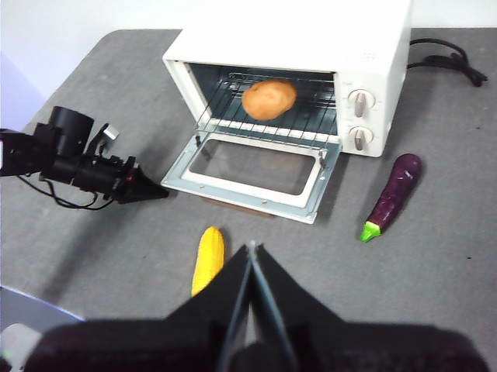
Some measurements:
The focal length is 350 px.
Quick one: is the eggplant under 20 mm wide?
No.
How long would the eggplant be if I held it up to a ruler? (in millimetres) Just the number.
152
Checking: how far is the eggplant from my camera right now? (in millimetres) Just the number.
543
